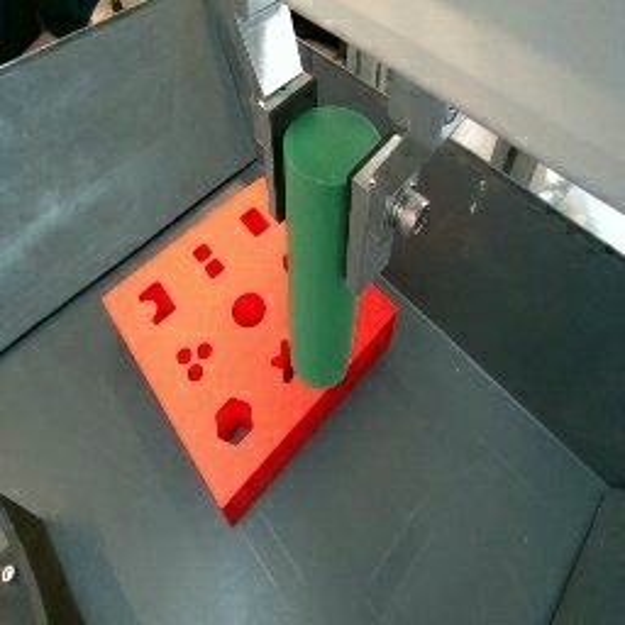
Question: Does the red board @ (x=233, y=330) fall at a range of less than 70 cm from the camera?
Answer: Yes

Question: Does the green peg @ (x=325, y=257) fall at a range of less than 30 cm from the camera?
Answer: Yes

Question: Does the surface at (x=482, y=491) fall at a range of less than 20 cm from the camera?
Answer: No

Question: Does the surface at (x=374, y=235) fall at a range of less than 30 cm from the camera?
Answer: Yes

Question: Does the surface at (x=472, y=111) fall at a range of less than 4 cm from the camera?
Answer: No

